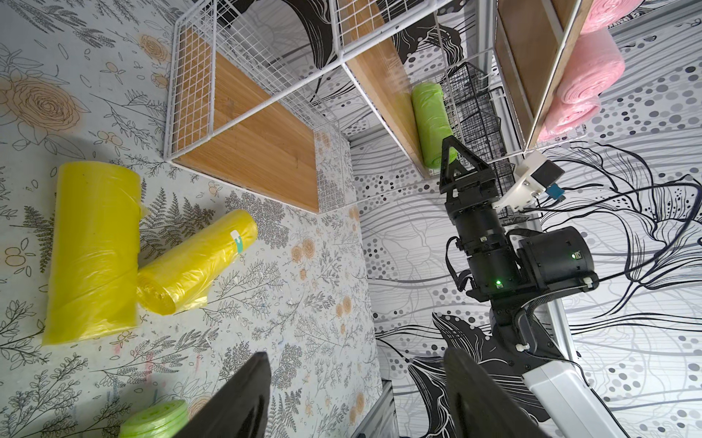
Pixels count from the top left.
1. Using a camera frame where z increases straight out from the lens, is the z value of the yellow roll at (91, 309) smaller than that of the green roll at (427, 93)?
Yes.
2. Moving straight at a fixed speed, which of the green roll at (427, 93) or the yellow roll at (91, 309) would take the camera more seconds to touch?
The green roll.
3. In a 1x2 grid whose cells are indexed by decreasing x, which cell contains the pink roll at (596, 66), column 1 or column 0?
Column 0.
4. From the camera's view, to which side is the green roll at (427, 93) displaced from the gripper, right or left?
Right.
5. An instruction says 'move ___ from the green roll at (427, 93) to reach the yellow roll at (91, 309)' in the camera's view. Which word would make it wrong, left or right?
Right.
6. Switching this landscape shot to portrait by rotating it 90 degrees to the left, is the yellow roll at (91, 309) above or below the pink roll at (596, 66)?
Below.
